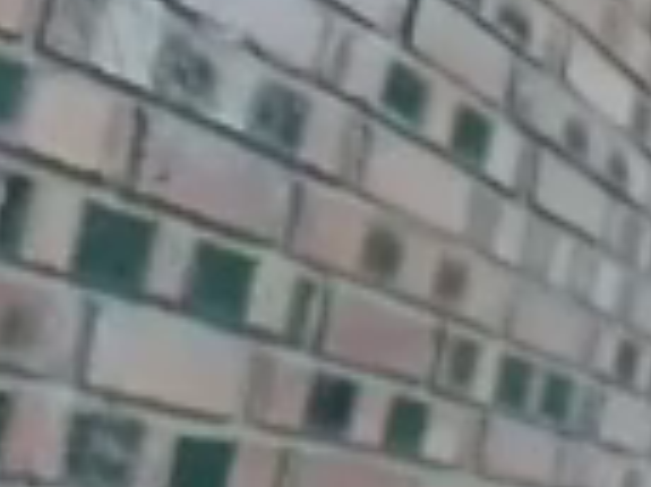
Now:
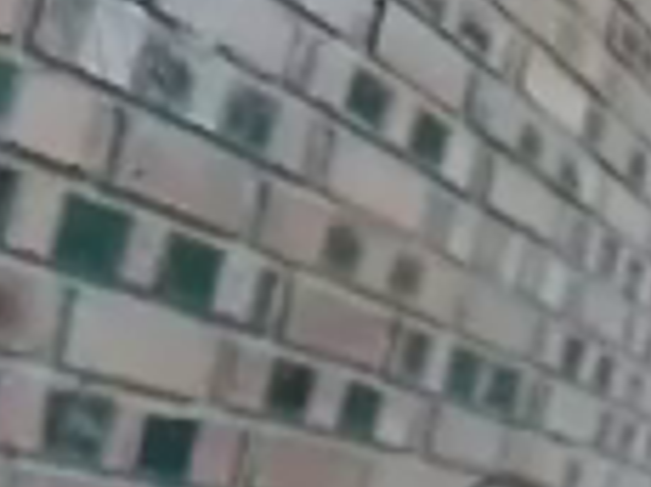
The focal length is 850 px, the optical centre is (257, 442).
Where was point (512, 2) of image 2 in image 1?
out of view
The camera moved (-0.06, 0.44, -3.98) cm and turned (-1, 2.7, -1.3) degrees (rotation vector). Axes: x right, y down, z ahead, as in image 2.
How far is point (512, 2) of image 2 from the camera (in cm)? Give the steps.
In image 1: out of view, so can't triangulate
Depth by eye ≈ 70.9 cm
